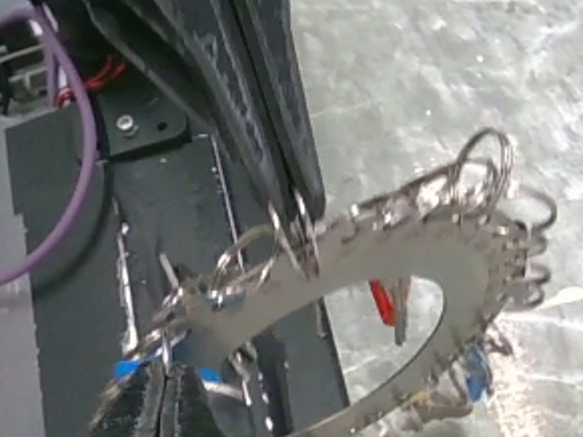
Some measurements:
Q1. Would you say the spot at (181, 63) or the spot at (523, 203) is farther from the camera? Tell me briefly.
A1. That would be the spot at (523, 203).

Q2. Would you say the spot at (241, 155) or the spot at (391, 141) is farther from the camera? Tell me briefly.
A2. That would be the spot at (391, 141).

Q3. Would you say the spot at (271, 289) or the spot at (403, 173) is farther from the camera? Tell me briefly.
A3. That would be the spot at (403, 173).

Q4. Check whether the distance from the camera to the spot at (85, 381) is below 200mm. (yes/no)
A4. no

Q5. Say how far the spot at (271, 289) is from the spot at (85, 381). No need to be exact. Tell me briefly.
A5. Estimated: 253mm.

